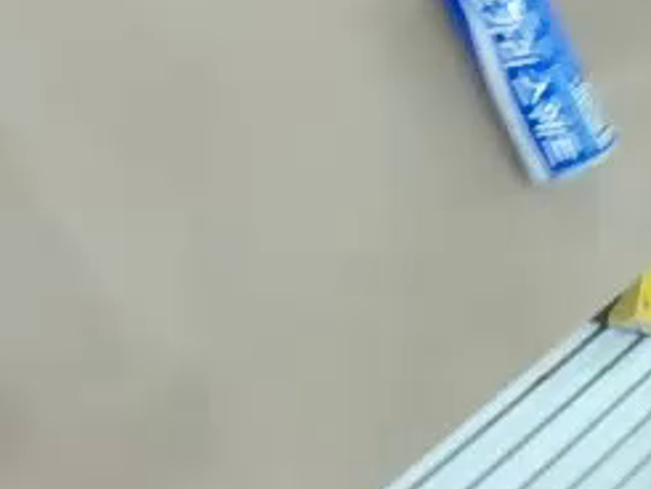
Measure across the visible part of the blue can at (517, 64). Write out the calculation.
Real size: about 4.9 cm
Endpoints: (485, 80), (567, 42)
Apparent size = sqrt((567 - 485)^2 + (80 - 42)^2) = 90 px
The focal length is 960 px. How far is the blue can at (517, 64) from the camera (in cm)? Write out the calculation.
Depth = focal length * real size / apparent size = 960 * 4.9 / 90 = 52.3 cm
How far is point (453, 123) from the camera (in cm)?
52.9
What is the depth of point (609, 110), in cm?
58.9
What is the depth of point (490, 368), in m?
0.551
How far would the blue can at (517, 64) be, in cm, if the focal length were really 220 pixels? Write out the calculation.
Depth = focal length * real size / apparent size = 220 * 4.9 / 90 = 12.0 cm
